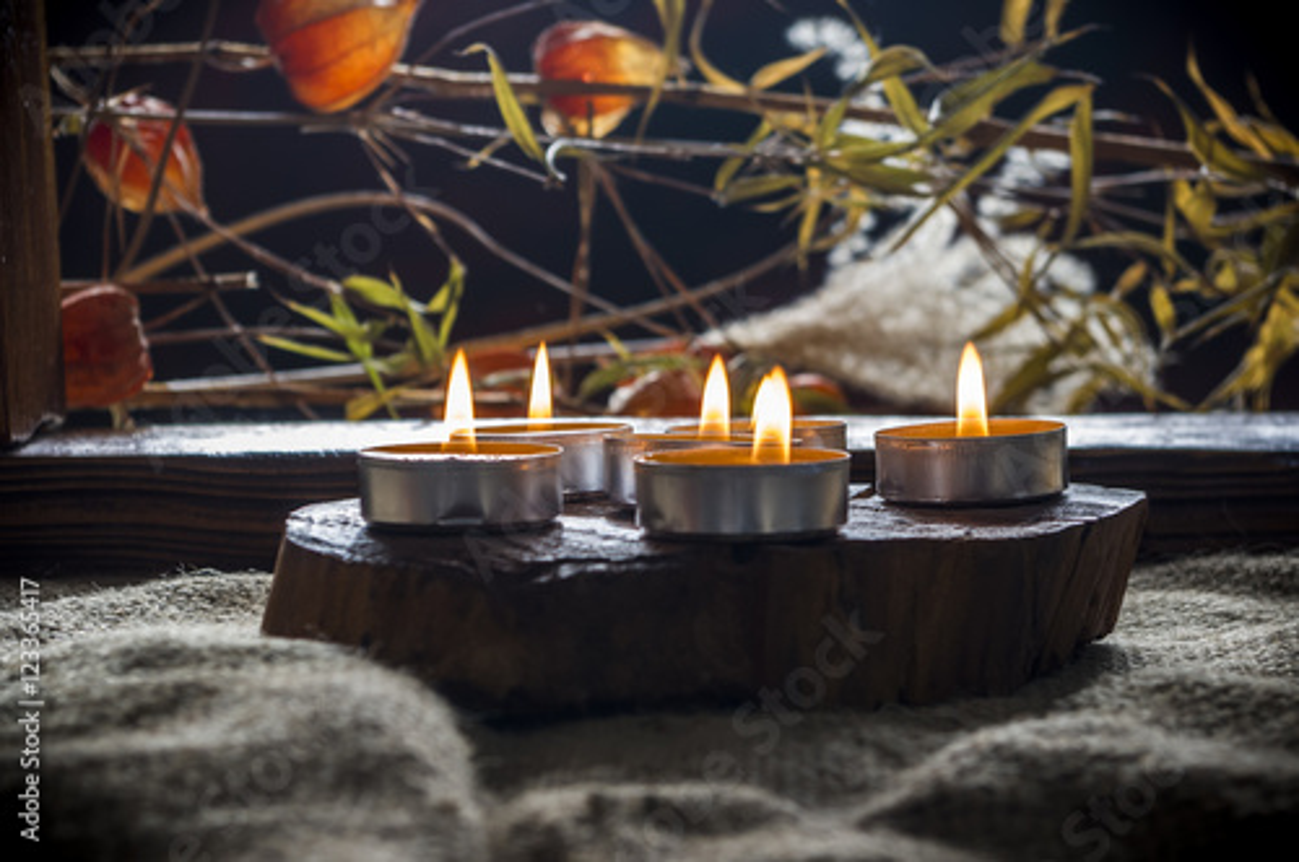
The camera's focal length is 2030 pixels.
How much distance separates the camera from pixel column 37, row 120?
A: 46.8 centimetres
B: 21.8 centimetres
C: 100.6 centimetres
A
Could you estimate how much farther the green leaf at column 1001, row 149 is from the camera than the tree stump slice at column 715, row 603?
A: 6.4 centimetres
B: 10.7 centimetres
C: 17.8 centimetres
B
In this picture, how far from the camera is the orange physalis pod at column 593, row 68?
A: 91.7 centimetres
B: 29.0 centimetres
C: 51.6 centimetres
C
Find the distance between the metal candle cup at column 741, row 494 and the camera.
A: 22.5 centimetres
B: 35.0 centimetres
B
